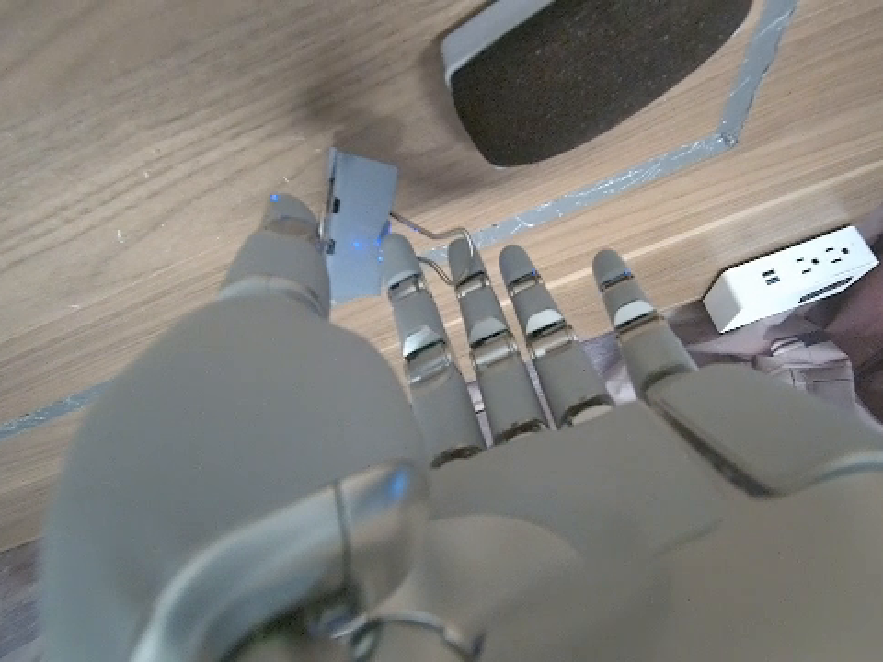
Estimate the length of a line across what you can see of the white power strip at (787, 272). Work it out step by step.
True size: about 6.0 cm
Endpoints: (779, 250), (798, 304)
Size in pixels = sqrt((798 - 779)^2 + (304 - 250)^2) = 57 px
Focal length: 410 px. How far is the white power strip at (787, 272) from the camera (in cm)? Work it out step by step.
Depth = focal length * true size / size in pixels = 410 * 6.0 / 57 = 43.2 cm
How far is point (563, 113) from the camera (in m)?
0.159
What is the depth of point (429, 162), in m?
0.205
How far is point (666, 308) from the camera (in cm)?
49.0
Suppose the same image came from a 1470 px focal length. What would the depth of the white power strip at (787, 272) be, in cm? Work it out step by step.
Depth = focal length * true size / size in pixels = 1470 * 6.0 / 57 = 154.7 cm
